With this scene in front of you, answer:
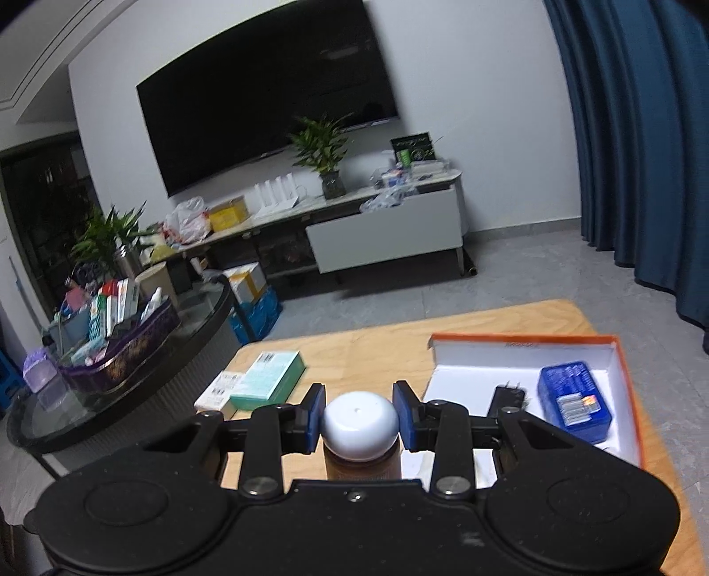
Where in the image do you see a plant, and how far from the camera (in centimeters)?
[321, 146], 130.9 centimeters

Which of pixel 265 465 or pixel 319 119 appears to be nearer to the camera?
pixel 265 465

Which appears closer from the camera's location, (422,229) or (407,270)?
(422,229)

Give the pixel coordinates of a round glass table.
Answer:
(177,350)

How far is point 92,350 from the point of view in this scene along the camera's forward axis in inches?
20.31

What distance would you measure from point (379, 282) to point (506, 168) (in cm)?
89.0

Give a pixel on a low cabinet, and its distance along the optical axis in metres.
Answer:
(385, 230), 1.257 metres

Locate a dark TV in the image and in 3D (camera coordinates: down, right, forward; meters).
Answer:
(266, 110), at (-1.014, -0.451, 1.398)

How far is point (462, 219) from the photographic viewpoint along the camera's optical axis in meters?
1.28

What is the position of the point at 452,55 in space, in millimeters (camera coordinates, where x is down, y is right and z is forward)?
(-1233, 461, 1183)

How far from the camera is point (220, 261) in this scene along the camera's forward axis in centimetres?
156.0

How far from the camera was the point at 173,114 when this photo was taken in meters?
1.42

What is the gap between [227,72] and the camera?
1296mm

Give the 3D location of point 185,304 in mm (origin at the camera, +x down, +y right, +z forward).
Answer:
(-20, -408, 722)

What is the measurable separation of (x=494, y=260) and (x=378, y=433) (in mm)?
1559

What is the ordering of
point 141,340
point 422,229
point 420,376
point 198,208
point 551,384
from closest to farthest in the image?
1. point 551,384
2. point 420,376
3. point 141,340
4. point 422,229
5. point 198,208

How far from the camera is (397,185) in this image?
4.155 ft

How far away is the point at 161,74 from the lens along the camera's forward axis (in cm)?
128.7

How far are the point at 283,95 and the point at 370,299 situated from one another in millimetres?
1101

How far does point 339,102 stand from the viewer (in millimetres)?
1351

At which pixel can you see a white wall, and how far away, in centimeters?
[478, 88], 124.8 centimeters

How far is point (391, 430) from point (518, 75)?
5.784 feet
